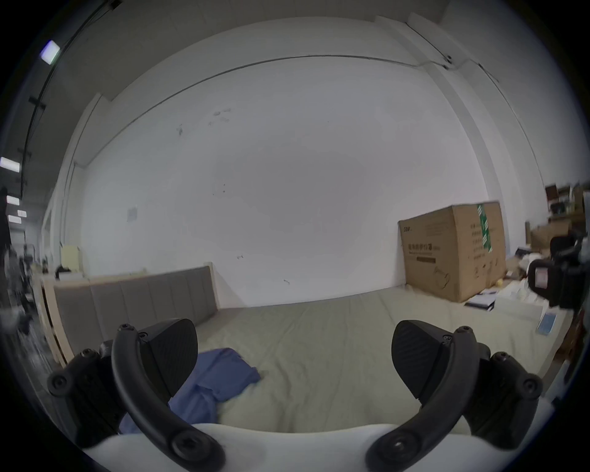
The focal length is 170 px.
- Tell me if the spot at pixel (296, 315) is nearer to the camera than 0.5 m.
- no
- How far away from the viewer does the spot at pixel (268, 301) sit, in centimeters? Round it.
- around 126 cm
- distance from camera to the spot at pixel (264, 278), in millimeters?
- around 1273 mm
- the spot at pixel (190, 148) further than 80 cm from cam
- yes
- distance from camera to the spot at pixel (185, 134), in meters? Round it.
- around 1.43 m
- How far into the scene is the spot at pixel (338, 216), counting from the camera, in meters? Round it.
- around 1.26 m
